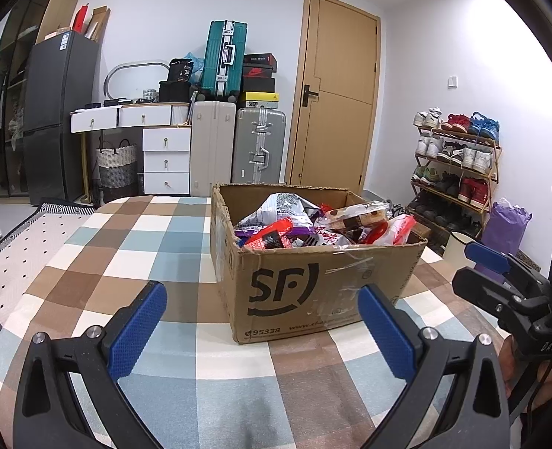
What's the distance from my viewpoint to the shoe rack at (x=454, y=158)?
I'd estimate 1.4 m.
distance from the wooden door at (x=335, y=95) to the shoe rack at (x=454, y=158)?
I get 1.6 m.
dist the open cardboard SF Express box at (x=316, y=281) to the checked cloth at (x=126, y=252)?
approx 0.3 m
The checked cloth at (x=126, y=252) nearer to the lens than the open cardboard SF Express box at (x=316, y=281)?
No.
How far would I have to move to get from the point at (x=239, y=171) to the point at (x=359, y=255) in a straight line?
Straight line: 1.9 m.
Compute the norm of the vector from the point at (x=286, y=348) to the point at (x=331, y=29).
It's about 3.2 m.
